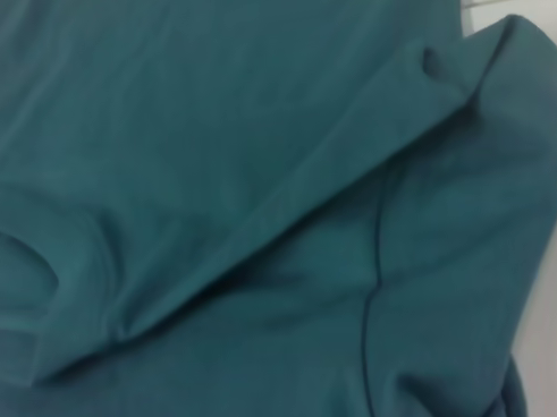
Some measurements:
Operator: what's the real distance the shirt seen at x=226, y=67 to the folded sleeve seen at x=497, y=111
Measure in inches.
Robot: 5.1
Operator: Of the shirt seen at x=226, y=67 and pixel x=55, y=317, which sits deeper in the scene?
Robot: shirt seen at x=226, y=67
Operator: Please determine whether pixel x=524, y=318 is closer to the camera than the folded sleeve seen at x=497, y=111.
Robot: Yes.
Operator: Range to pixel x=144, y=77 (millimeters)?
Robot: 342
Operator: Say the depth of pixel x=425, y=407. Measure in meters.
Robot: 0.216
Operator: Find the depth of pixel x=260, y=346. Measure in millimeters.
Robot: 243
